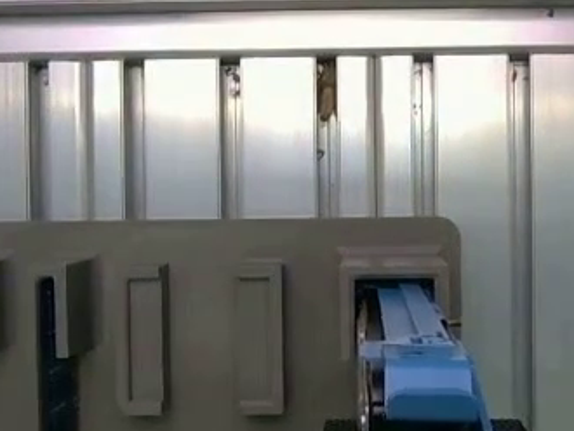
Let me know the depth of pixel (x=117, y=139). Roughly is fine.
Maybe 30 centimetres.
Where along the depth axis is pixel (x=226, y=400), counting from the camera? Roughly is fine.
29 centimetres from the camera.
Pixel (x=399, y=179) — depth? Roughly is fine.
Estimated at 28 centimetres.
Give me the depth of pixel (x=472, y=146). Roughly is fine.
I'd estimate 28 centimetres.
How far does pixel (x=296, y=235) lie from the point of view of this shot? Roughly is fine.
That's 28 centimetres.
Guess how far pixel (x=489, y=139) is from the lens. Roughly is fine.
It's 28 centimetres away.
